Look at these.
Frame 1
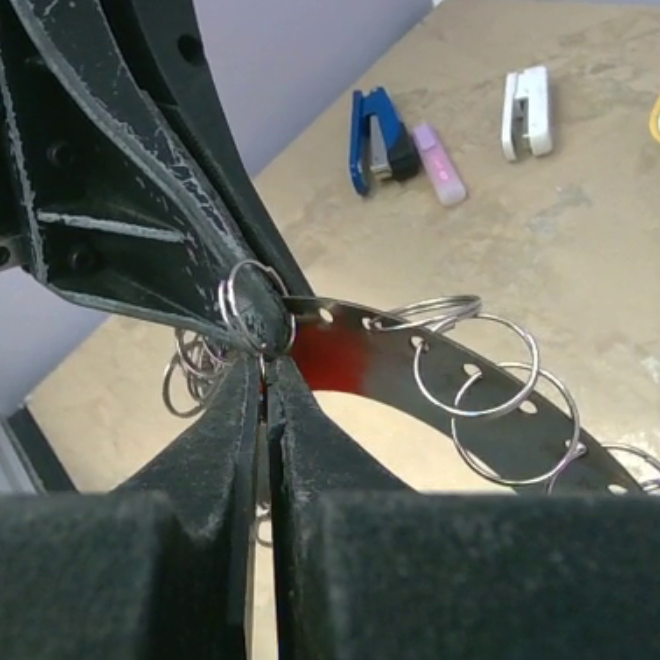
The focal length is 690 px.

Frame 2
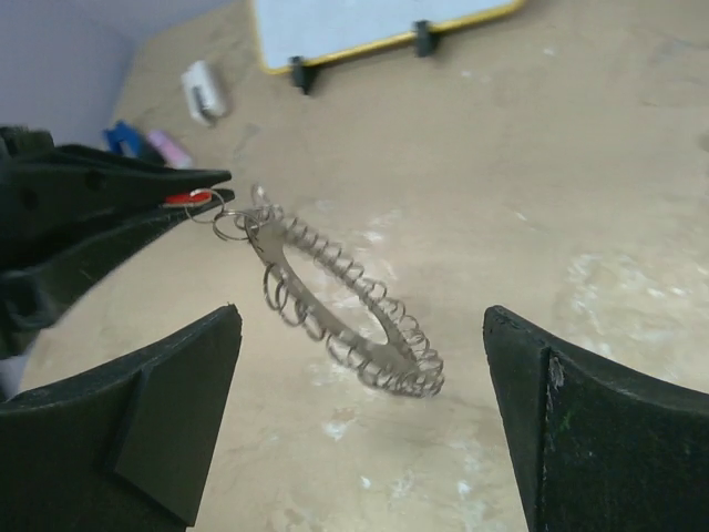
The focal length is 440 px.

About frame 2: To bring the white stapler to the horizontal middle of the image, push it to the right.
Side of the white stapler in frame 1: right.
